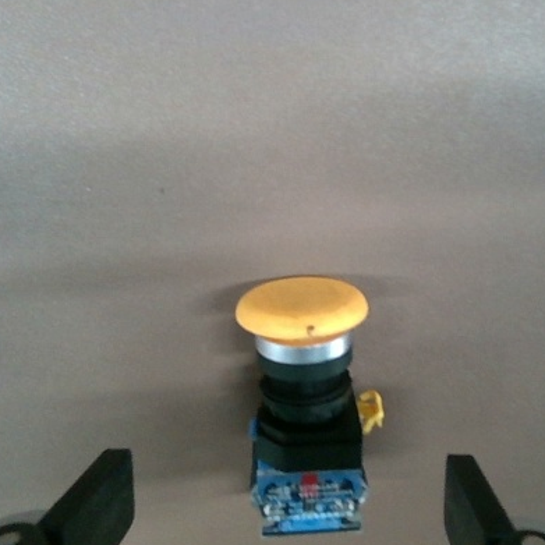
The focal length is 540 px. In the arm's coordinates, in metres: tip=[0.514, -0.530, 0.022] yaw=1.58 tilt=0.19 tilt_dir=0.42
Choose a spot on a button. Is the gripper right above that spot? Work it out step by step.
Button: pixel (304, 407)
Going straight down, the gripper lands at: (289, 484)
Gap right in the image: about 0.005 m
Gap up in the image: about 0.026 m
Image right, in the arm's axes = (cos(yaw), sin(yaw)) = (cos(1.58), sin(1.58)) = (-0.009, 1.000)
Image up, in the arm's axes = (-sin(yaw), cos(yaw)) = (-1.000, -0.009)
Move = gap right * image right + gap up * image up = 0.005 * (-0.009, 1.000) + 0.026 * (-1.000, -0.009) = (-0.026, 0.005) m
Goal = tip + move = (0.514, -0.530) + (-0.026, 0.005) = (0.488, -0.525) m
Length of the move = sqrt((-0.026)^2 + 0.005^2) = 0.026 m
Lined up (within 0.02 m)? 0.026 >= 0.02, so no
